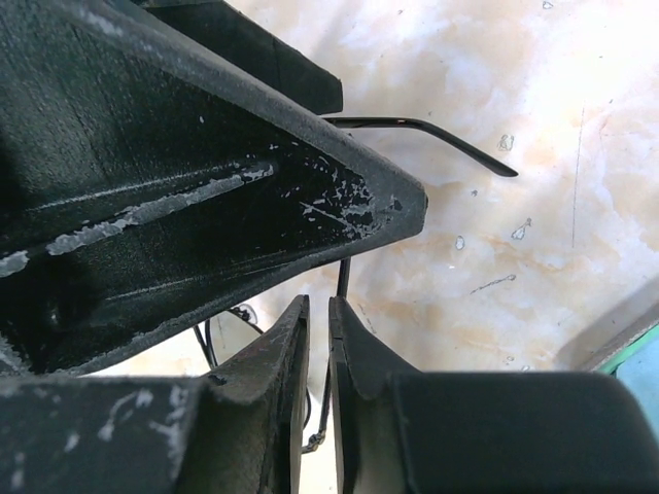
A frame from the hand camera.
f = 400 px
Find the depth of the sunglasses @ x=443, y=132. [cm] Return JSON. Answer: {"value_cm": 18.1}
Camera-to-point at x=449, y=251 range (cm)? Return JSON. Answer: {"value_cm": 17.6}
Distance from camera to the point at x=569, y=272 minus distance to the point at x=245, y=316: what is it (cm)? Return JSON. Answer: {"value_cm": -4.6}
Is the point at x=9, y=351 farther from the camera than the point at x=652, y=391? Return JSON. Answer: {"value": false}
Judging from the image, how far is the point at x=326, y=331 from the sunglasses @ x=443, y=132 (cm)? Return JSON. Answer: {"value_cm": 10.6}
